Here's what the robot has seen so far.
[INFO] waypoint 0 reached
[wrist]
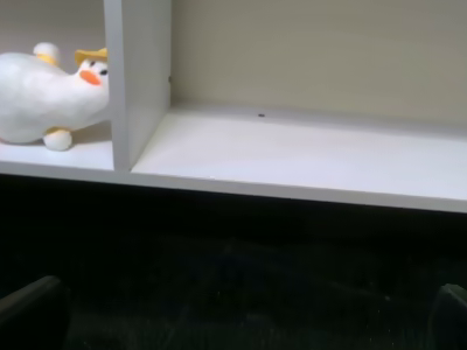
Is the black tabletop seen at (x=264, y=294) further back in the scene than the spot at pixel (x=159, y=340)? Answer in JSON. {"answer": true}
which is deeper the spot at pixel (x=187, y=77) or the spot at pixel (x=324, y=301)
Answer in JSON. {"answer": "spot at pixel (x=187, y=77)"}
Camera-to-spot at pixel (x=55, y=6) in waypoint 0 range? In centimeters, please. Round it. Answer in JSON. {"answer_cm": 41}
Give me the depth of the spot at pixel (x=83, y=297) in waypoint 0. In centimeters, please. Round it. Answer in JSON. {"answer_cm": 31}
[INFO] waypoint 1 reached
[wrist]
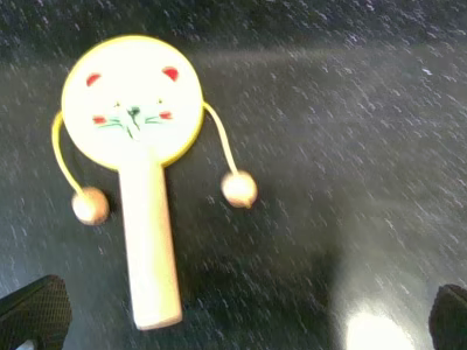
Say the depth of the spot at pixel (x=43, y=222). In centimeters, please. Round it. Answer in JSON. {"answer_cm": 15}
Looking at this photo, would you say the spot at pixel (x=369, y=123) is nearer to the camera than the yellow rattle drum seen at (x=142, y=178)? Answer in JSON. {"answer": false}
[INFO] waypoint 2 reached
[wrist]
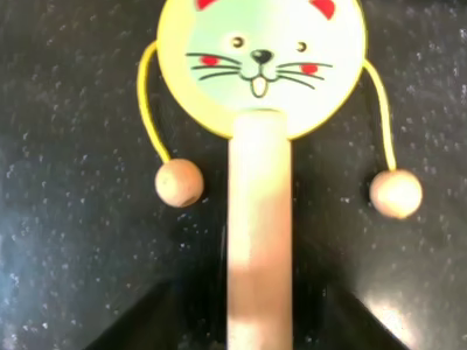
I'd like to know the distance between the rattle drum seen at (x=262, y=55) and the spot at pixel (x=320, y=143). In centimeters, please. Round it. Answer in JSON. {"answer_cm": 3}
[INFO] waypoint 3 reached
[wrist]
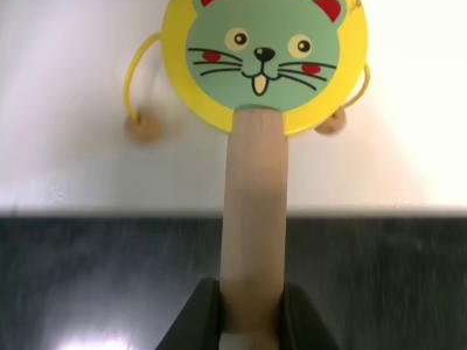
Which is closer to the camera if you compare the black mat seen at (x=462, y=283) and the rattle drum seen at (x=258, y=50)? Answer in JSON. {"answer": "rattle drum"}
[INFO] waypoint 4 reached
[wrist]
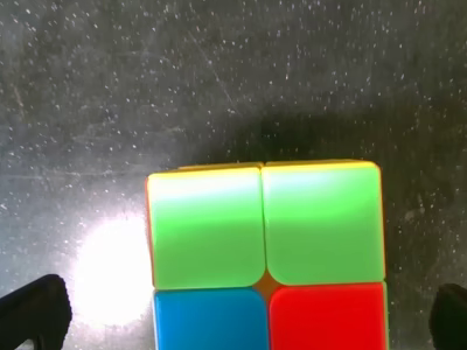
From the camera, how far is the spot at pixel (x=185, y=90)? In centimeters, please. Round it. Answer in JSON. {"answer_cm": 13}
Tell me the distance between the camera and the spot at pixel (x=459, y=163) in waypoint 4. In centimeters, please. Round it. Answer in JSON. {"answer_cm": 12}
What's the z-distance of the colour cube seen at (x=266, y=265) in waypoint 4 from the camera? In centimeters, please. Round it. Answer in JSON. {"answer_cm": 8}
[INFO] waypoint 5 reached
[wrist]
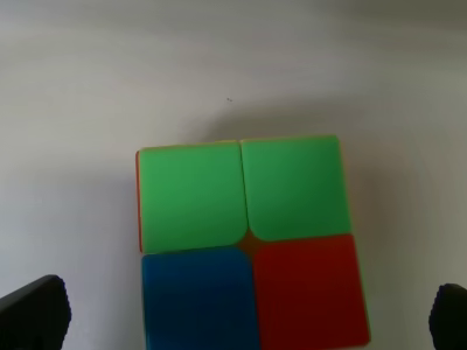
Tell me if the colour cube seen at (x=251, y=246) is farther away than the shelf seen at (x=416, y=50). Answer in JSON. {"answer": false}
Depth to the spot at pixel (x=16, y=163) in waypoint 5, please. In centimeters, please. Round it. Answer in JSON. {"answer_cm": 15}
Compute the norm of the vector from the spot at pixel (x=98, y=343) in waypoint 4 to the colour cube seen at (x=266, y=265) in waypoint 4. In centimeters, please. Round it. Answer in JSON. {"answer_cm": 9}
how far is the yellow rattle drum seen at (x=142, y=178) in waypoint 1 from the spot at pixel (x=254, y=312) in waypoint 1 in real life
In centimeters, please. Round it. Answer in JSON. {"answer_cm": 6}
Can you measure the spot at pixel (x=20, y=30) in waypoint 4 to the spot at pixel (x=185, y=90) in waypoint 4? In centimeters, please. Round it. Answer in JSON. {"answer_cm": 6}
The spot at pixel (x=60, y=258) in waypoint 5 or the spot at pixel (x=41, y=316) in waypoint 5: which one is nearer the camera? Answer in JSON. {"answer": "spot at pixel (x=41, y=316) in waypoint 5"}
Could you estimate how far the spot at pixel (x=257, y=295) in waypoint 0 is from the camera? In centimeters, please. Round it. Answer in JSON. {"answer_cm": 33}
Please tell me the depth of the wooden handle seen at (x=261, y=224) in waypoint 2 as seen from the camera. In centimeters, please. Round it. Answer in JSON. {"answer_cm": 8}
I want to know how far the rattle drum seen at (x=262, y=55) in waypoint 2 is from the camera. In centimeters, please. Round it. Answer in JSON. {"answer_cm": 8}
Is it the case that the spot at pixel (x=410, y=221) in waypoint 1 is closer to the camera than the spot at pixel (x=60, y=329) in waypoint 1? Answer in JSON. {"answer": false}
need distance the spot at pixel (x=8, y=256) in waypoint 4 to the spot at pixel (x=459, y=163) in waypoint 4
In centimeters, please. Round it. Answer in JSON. {"answer_cm": 16}
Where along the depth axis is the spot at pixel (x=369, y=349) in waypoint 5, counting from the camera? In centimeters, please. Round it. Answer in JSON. {"answer_cm": 14}
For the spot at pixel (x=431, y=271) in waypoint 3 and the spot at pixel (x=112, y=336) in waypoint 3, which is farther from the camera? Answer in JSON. {"answer": "spot at pixel (x=431, y=271) in waypoint 3"}
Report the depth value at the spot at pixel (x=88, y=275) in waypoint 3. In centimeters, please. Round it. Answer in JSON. {"answer_cm": 21}
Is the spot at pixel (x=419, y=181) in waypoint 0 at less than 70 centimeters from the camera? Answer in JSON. {"answer": true}
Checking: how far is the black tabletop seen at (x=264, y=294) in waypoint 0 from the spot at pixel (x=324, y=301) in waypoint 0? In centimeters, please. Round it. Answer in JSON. {"answer_cm": 5}
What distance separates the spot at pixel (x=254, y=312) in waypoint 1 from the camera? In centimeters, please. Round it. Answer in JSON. {"answer_cm": 14}
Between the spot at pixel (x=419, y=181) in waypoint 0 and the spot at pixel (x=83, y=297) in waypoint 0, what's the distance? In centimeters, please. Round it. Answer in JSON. {"answer_cm": 30}
